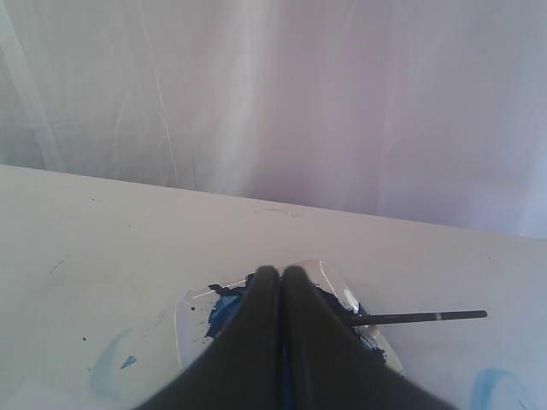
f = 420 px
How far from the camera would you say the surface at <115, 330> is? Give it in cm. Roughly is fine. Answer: 56 cm
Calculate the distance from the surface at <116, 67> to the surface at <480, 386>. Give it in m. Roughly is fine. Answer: 0.83 m
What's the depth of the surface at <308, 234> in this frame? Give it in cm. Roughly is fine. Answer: 72 cm
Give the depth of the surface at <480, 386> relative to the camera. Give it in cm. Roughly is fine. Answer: 48 cm
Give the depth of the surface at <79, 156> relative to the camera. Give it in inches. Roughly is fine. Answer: 41 in
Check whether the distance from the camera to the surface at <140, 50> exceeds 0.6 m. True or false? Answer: true
